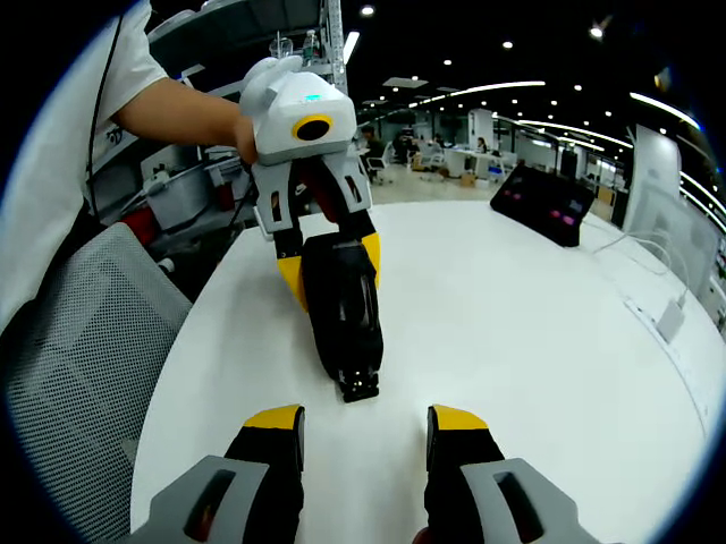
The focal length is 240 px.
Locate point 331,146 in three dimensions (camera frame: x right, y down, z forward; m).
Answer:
(-0.027, -0.110, 0.162)

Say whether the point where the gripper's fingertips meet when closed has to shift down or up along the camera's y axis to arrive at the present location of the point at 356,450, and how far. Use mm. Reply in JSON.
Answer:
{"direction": "down", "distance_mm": 37}

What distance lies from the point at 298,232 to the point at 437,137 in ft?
18.314

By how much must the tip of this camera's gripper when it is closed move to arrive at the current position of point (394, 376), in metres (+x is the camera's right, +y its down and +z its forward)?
(0.017, 0.004, 0.044)

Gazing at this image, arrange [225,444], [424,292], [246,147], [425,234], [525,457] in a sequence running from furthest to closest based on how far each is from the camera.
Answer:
[425,234]
[424,292]
[246,147]
[225,444]
[525,457]

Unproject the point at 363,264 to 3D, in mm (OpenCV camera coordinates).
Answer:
(-2, -15, 151)

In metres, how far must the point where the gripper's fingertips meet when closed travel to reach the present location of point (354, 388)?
0.028

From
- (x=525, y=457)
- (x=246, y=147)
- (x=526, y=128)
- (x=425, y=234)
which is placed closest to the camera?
(x=525, y=457)

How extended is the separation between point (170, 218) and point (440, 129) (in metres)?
5.570

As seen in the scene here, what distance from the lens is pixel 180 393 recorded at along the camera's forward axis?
0.150 meters

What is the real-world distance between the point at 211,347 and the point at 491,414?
251 mm

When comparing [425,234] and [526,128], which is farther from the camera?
[526,128]

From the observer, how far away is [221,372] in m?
0.175

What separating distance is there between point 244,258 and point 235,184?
915mm

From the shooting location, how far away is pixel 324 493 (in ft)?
0.323

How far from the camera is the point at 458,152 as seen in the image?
3.683 m

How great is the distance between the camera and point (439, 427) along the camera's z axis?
0.276 ft

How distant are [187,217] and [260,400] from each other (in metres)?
1.288

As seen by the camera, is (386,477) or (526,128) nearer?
(386,477)

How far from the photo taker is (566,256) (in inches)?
11.65

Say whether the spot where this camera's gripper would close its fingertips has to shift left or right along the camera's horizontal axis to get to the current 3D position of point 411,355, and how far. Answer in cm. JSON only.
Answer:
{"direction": "right", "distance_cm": 3.2}

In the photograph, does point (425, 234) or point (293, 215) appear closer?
point (293, 215)

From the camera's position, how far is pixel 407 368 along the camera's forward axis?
17.4cm

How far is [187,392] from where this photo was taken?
152mm

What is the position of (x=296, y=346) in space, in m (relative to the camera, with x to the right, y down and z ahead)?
(-0.061, 0.051, 0.201)

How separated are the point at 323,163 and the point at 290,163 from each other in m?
0.029

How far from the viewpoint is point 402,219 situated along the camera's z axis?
45.1cm
